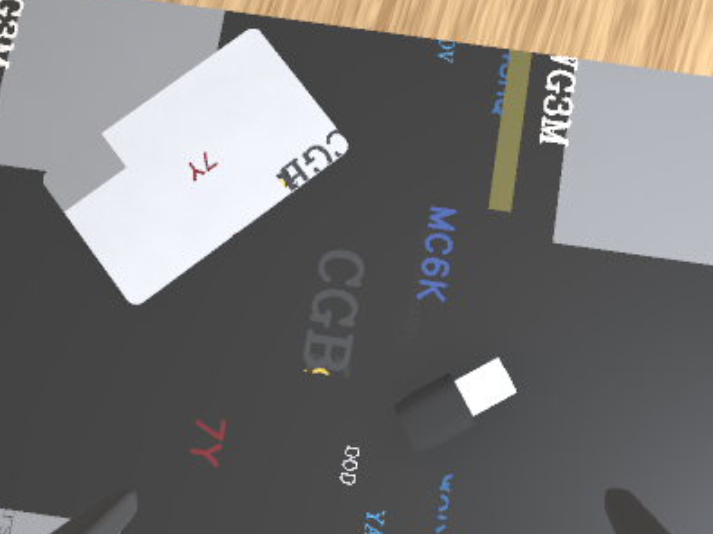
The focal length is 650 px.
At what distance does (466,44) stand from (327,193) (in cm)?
6.9

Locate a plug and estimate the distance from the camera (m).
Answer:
(452,405), 0.187 m

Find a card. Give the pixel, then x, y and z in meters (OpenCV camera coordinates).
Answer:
(194, 165), at (-0.052, -0.033, 0.222)

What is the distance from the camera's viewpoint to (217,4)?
0.231 m

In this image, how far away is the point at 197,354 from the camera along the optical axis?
0.698 ft

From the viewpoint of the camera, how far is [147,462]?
210 millimetres

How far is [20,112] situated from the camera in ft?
0.765

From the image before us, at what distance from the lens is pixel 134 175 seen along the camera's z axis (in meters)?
0.224

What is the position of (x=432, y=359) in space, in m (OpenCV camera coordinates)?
(0.024, 0.029, 0.203)

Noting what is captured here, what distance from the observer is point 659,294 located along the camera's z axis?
0.646 feet

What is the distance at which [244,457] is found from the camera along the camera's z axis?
0.676 ft

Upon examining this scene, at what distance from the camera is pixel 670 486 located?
18.8 cm

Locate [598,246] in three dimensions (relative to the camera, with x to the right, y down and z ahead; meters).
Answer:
(0.078, -0.007, 0.202)
